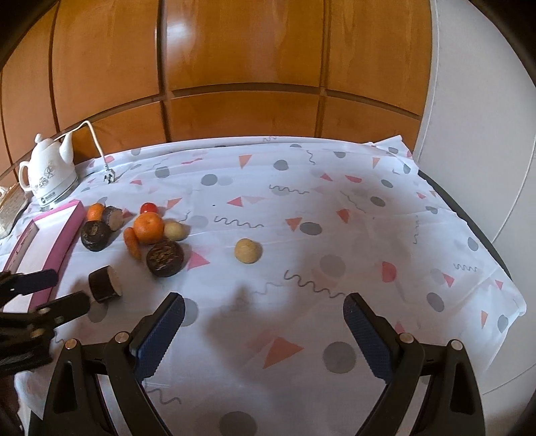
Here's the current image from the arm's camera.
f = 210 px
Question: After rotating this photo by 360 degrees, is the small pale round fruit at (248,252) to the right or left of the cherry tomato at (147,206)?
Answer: right

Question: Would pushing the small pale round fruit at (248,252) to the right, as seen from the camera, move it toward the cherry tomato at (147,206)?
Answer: no

